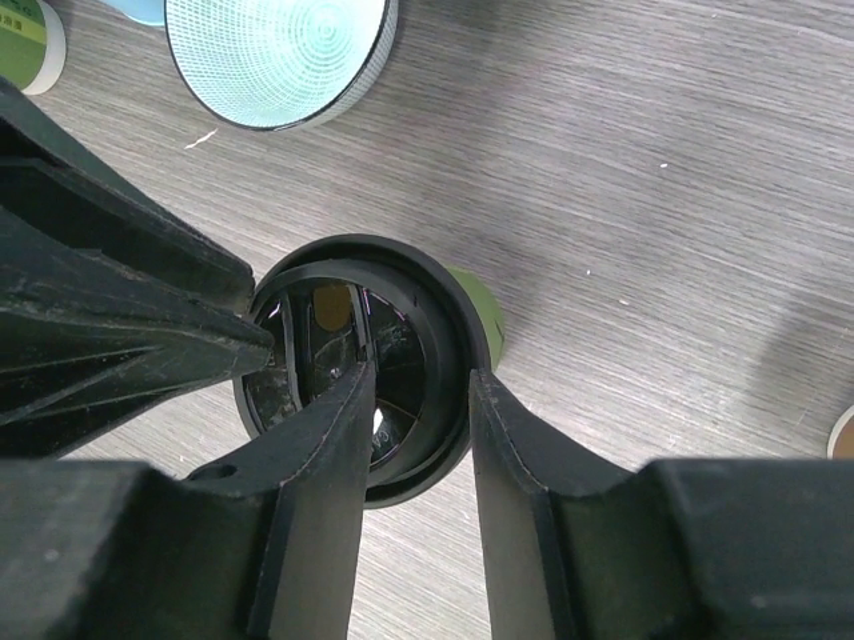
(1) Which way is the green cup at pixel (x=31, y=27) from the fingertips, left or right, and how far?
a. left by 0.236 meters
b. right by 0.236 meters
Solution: a
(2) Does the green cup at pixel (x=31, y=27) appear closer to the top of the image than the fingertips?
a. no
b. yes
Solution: b
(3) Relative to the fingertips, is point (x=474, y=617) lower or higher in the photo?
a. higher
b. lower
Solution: b
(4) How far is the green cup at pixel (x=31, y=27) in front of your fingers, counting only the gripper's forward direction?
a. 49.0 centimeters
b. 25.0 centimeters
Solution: b
